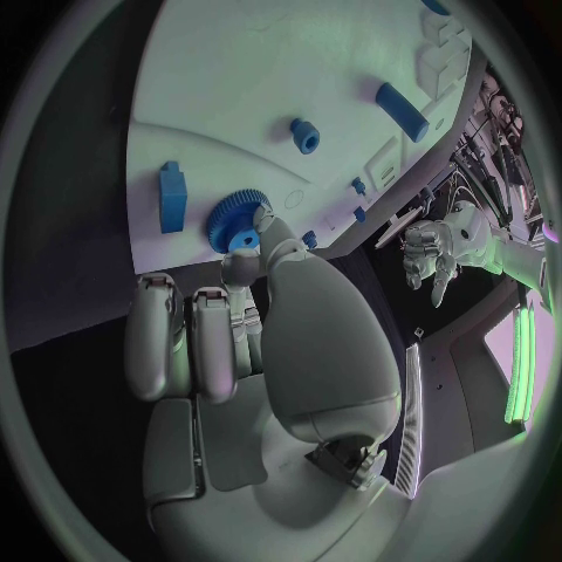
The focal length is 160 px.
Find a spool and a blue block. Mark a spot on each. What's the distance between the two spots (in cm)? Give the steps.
Spool: at (306, 134), depth: about 6.7 cm
Blue block: at (173, 194), depth: about 5.8 cm
Offset in the image plane: about 6.7 cm
Depth offset = 6.7 - 5.8 = 0.9 cm
Distance = sqrt(offset in the image plane^2 + depth offset^2) = sqrt(6.7^2 + 0.9^2) = 6.8 cm
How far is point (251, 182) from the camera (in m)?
0.109
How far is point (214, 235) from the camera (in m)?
0.115
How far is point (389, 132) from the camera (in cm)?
12.0
